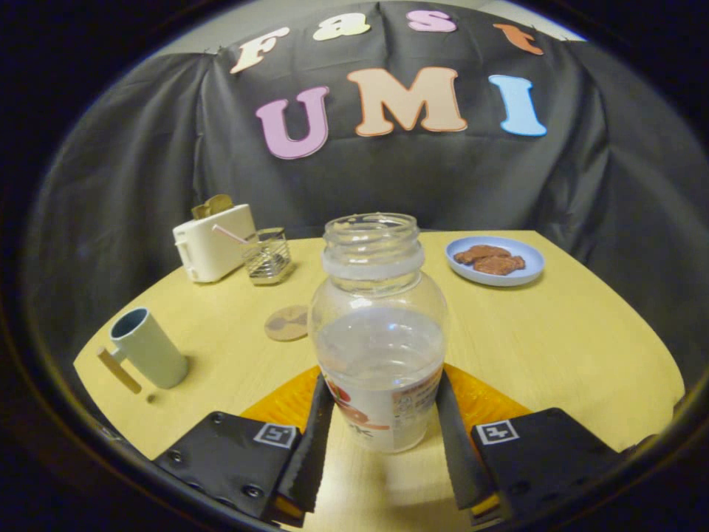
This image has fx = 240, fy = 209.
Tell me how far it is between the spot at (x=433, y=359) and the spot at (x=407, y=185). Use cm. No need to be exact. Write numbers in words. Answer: Seventy-two centimetres
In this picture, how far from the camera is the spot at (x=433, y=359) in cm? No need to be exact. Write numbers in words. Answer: Nine centimetres
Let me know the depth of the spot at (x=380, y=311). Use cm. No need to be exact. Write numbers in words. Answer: Nine centimetres
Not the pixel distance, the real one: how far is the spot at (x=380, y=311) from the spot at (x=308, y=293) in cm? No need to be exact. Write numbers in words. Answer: Thirty-five centimetres
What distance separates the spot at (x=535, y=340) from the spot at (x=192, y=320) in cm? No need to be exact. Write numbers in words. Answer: Fifty-eight centimetres
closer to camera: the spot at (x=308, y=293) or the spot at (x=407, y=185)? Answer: The spot at (x=308, y=293)
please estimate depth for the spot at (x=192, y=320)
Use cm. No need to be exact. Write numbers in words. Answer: Thirty-nine centimetres
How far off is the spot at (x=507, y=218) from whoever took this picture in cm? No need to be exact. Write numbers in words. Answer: Sixty-five centimetres
